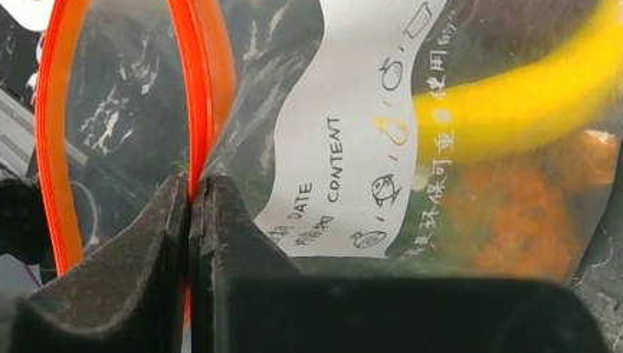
camera depth of the point at <610, 140>: 0.329 meters
camera depth of the point at <569, 329>: 0.035 meters
camera depth of the point at <22, 98>: 0.618 meters
camera depth of the point at <15, 91>: 0.622 meters
camera depth of the point at <285, 170>: 0.159 meters
camera depth of the point at <124, 278>: 0.085 meters
direct distance the point at <610, 140>–the point at <15, 91>: 0.551 meters
